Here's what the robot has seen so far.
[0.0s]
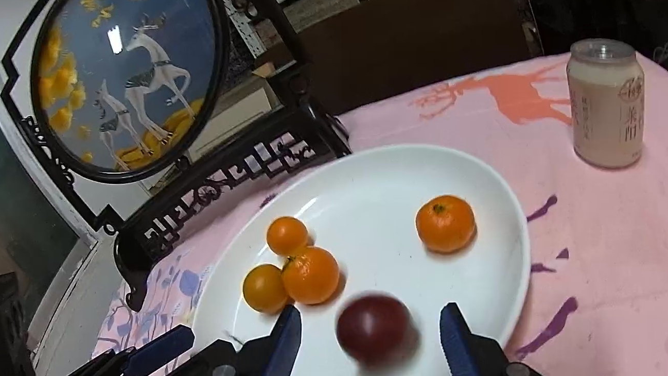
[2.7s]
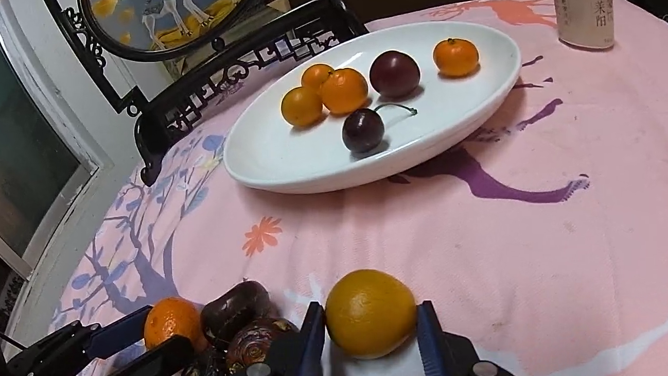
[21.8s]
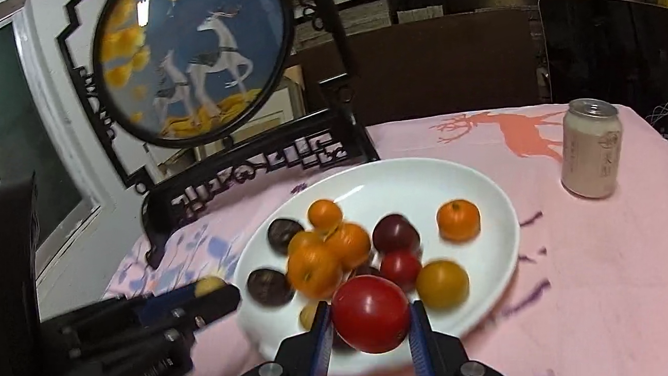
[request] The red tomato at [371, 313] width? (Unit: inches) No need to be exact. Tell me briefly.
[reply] Best guess: 1in.
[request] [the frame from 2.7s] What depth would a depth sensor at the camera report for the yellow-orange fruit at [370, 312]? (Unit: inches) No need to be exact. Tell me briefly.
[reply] It's about 4in away.
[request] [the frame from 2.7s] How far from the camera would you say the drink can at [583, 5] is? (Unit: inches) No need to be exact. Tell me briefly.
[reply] It's about 7in away.
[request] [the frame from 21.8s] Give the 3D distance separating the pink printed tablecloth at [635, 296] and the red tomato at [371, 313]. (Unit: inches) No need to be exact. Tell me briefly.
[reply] That's roughly 8in.
